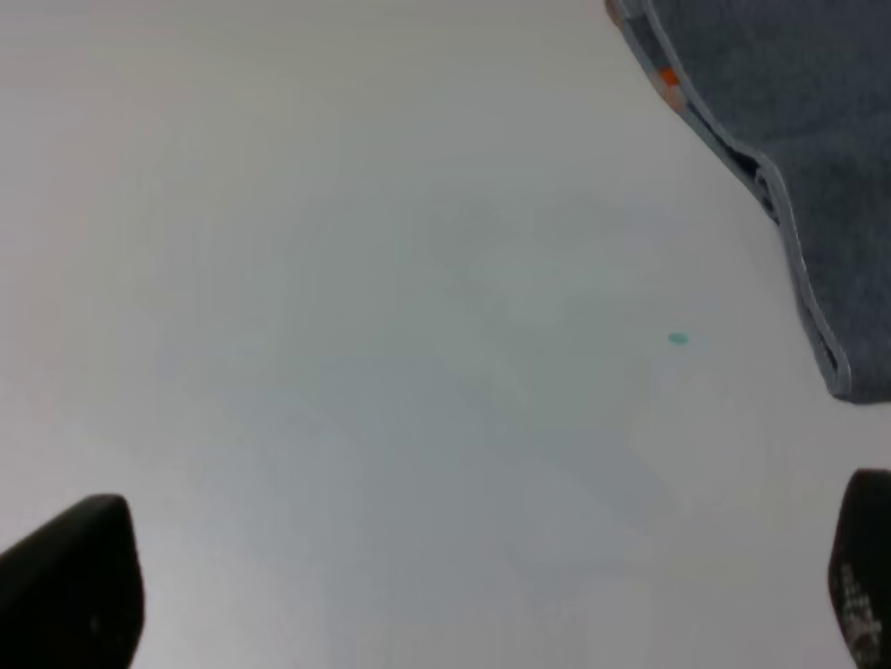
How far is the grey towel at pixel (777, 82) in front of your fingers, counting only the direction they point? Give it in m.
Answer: About 0.383 m, forward only.
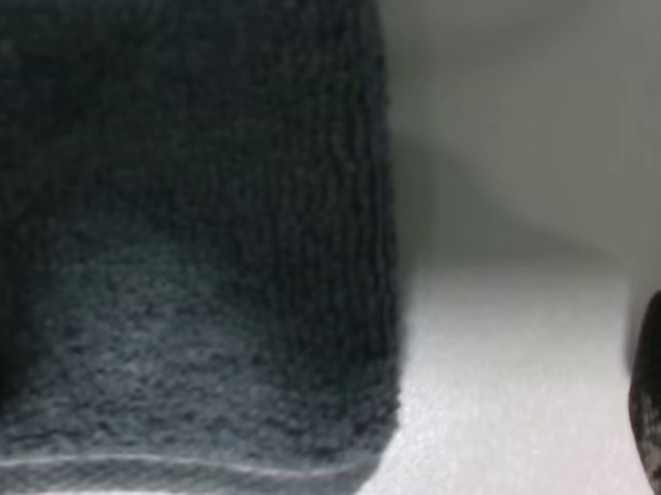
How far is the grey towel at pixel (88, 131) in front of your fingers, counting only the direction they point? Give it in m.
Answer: About 0.005 m, forward only.
